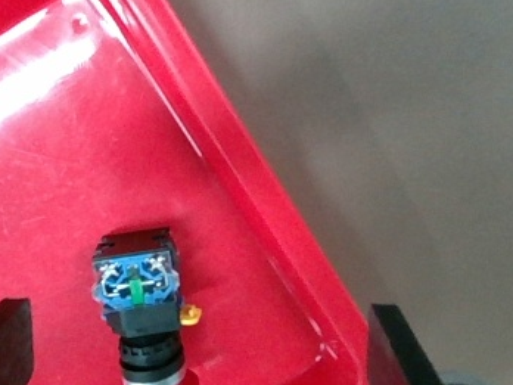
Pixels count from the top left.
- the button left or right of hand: left
